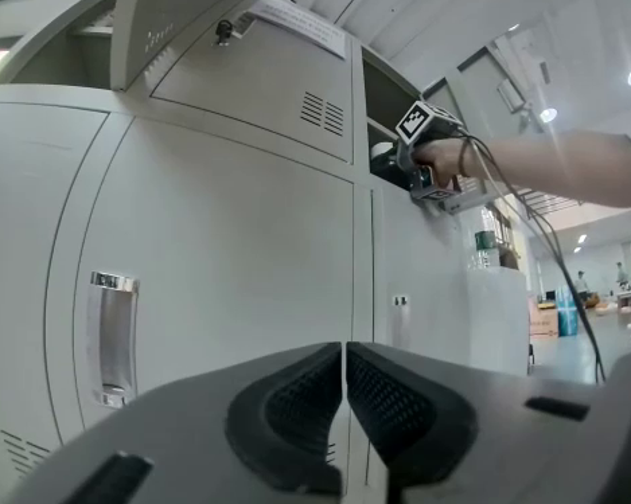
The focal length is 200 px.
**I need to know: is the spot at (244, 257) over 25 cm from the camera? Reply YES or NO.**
NO

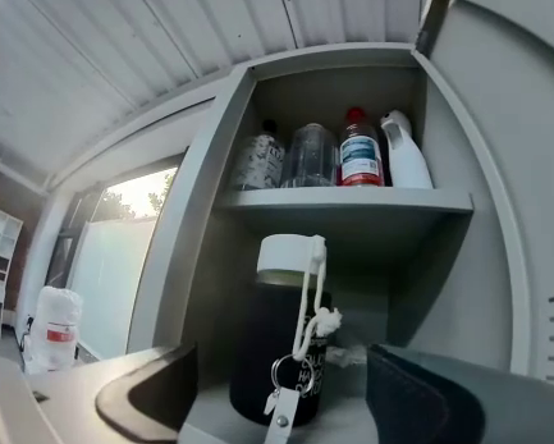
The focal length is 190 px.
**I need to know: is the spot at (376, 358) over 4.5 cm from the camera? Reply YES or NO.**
YES

